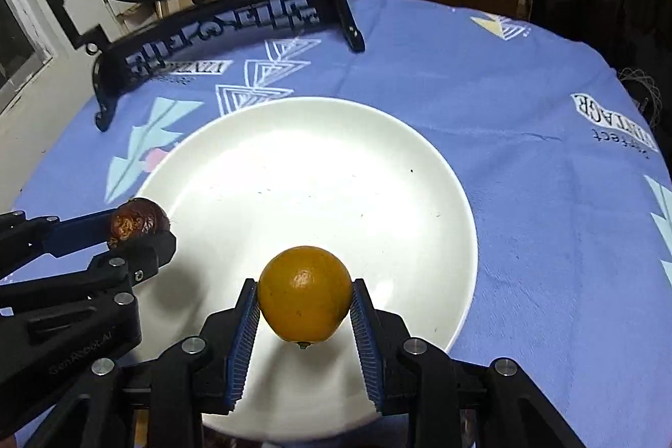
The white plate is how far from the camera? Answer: about 240 mm
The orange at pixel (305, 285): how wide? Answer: about 33 mm
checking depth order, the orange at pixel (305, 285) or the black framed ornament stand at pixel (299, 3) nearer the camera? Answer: the orange
